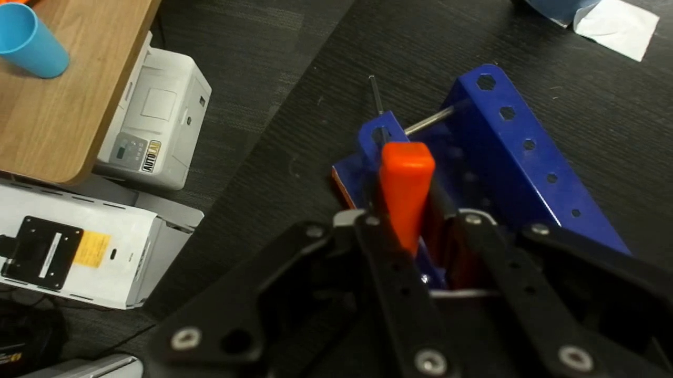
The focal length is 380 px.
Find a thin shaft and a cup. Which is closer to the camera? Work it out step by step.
Thin shaft: at (372, 79), depth ≈ 31.1 cm
Cup: at (31, 49), depth ≈ 51.4 cm
Depths: 31.1 < 51.4
Closer: thin shaft
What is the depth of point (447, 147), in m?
0.270
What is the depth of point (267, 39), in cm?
151.5
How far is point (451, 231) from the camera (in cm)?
13.3
